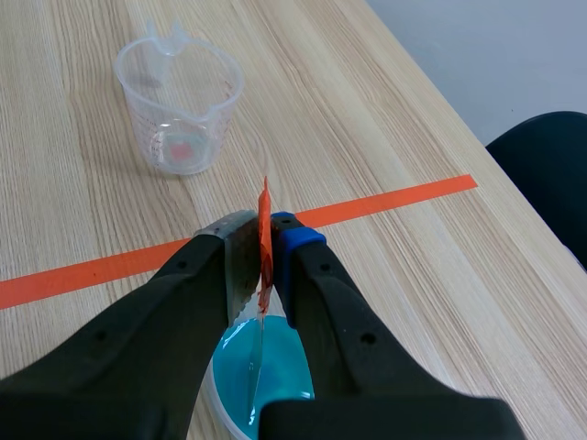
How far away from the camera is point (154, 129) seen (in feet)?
0.88

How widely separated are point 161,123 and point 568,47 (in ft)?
2.96

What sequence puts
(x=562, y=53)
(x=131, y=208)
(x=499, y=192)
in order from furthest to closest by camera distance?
(x=562, y=53) > (x=499, y=192) > (x=131, y=208)

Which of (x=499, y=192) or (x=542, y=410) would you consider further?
(x=499, y=192)

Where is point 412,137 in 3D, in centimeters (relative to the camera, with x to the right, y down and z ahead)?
(14.4, -10.3, 45.3)

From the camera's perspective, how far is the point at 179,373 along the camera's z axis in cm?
8.0

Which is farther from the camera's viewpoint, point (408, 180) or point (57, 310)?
point (408, 180)

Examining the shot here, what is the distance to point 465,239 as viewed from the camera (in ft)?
1.26

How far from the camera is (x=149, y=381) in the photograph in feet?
0.22

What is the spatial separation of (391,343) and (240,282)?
6.2cm

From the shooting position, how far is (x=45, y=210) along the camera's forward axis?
0.901 feet

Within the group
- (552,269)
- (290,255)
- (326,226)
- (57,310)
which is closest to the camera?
(290,255)

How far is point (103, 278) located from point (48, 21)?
1.018ft

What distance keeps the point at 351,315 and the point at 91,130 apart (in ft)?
1.11

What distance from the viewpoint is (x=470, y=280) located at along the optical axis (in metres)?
0.36

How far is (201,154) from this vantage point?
0.31m

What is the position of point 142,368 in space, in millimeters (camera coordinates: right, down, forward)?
(-29, 28, 65)

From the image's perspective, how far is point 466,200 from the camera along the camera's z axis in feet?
1.38

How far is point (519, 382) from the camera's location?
312 mm

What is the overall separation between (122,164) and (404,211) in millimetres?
280

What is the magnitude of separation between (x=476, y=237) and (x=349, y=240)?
154 mm

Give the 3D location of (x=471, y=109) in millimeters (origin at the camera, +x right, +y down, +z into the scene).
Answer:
(456, -286, 938)

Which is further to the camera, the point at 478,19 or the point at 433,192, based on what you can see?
the point at 478,19
